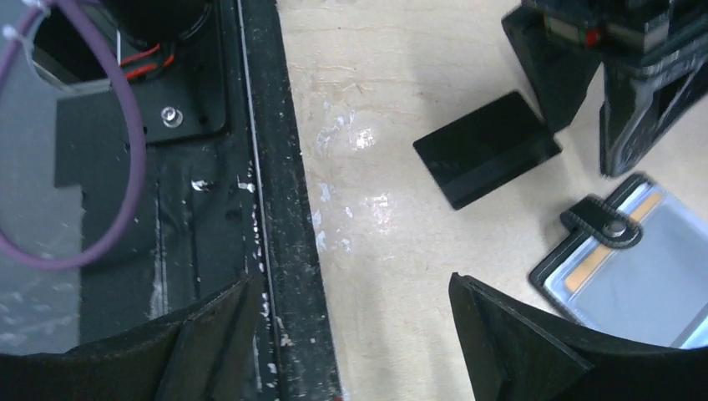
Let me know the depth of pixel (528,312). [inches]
Approximately 3.8 inches.
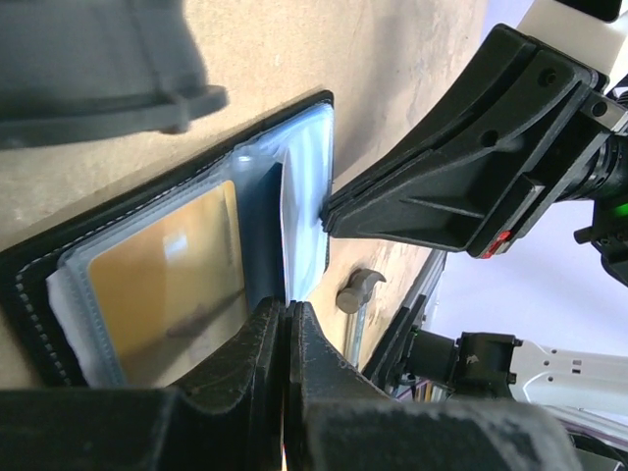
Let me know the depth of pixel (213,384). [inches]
Approximately 2.9 inches.
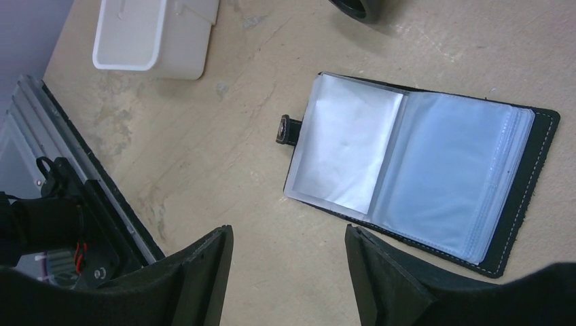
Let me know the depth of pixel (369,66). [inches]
Approximately 8.8 inches.
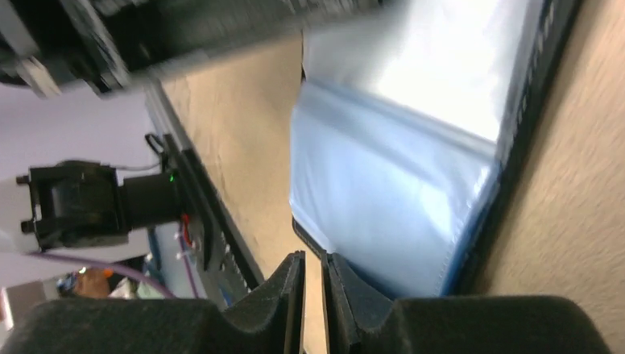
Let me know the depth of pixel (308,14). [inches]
Approximately 4.0 inches.
